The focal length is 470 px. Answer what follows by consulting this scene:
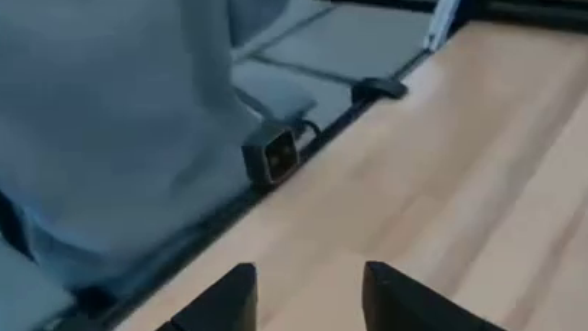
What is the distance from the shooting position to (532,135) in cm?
48.9

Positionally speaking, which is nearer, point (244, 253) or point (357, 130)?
point (244, 253)

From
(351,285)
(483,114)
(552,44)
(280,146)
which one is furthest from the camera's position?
(552,44)

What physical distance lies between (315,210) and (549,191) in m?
0.205

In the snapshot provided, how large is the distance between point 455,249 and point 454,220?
3.5 cm

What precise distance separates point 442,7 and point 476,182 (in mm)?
309

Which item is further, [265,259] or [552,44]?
[552,44]

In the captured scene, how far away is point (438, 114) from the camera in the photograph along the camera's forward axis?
0.539 metres

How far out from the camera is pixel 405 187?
0.442 metres

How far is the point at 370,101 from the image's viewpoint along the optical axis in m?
0.580

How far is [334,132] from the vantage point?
20.82 inches

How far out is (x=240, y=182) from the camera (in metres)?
0.471

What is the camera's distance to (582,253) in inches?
14.07

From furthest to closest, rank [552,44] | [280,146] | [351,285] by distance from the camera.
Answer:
[552,44], [280,146], [351,285]

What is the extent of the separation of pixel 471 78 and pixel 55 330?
0.534m

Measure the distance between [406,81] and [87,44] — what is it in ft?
1.280

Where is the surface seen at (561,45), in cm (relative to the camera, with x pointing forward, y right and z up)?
(64.6, 35.2, 15.7)

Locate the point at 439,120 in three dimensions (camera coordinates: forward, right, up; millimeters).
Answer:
(530, 161, 49)

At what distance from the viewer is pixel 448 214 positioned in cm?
40.7

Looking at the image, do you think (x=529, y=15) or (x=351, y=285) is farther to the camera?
(x=529, y=15)

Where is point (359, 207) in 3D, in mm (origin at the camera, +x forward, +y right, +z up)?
(426, 58, -39)

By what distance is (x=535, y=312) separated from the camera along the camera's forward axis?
12.58 inches

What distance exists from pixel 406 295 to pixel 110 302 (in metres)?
0.358
